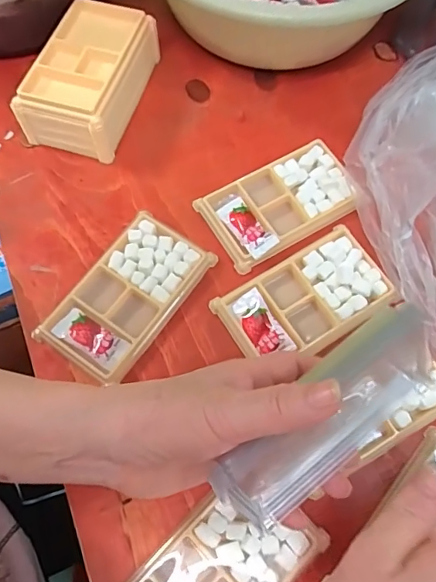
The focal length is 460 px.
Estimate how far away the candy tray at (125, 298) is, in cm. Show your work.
Edge pixels: (175, 231), (70, 361)
Physical span ≈ 13.4 cm
Span in pixels = √((175 − 70)² + (361 − 231)²) = 167 px
Distance = focal length × physical span / span in pixels = 460 × 13.4 / 167 = 36.9 cm
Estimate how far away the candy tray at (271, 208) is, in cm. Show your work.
Edge pixels: (217, 238), (341, 166)
Physical span ≈ 12.4 cm
Span in pixels = √((341 − 217)² + (238 − 166)²) = 143 px
Distance = focal length × physical span / span in pixels = 460 × 12.4 / 143 = 39.9 cm
